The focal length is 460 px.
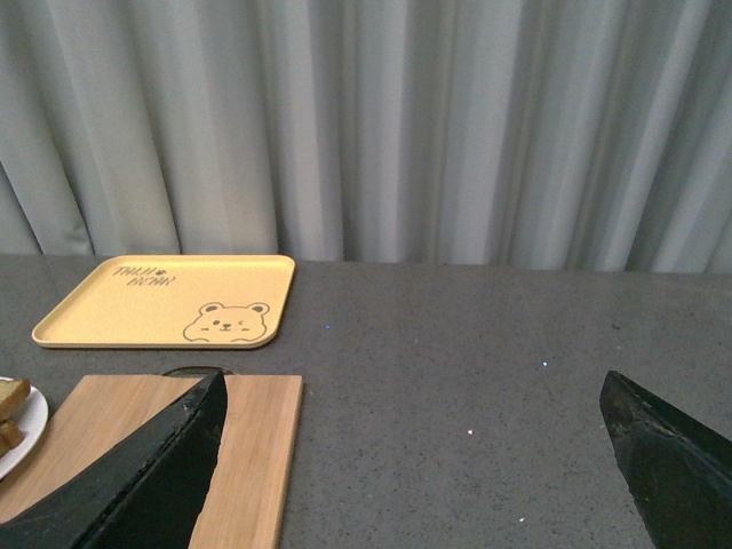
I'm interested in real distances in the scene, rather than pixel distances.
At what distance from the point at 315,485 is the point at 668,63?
0.658m

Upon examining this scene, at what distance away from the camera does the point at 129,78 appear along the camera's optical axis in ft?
2.007

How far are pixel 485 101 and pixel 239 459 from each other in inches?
21.32

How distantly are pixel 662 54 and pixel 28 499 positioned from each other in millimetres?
841

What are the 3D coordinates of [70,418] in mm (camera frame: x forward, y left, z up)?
(445, 292, -136)

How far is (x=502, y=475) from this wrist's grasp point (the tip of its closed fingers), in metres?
0.353

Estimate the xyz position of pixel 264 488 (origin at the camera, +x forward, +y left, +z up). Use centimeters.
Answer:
(36.8, 8.3, -17.0)

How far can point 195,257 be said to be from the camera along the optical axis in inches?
29.10

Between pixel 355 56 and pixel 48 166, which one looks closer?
pixel 355 56

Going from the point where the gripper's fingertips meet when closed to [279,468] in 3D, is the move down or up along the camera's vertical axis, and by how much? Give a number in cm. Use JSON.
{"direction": "down", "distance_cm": 13.7}

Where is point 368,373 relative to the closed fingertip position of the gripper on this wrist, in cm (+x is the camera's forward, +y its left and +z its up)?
(41.4, 0.5, -8.3)

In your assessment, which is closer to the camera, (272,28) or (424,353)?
(424,353)

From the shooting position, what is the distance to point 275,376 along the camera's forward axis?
1.603 feet

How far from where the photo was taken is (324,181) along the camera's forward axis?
2.284ft

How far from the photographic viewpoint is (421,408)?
0.467 m

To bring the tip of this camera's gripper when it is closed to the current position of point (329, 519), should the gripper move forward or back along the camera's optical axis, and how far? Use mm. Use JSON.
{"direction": "forward", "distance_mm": 263}

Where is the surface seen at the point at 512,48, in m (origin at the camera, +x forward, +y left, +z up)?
(0.586, -0.190, 0.301)

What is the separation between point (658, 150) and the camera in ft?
2.091

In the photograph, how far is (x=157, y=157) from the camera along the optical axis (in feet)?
2.243

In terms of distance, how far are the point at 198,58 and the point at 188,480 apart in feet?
2.056

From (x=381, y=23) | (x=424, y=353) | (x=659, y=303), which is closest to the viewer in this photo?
(x=424, y=353)

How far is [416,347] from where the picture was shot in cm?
55.6

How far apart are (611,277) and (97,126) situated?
0.788m

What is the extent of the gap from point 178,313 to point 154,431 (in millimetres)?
582

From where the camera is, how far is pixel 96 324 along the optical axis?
0.598m

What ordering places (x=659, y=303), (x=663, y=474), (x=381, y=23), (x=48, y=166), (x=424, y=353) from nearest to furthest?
(x=663, y=474) → (x=424, y=353) → (x=381, y=23) → (x=659, y=303) → (x=48, y=166)

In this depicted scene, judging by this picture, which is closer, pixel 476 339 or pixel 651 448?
pixel 651 448
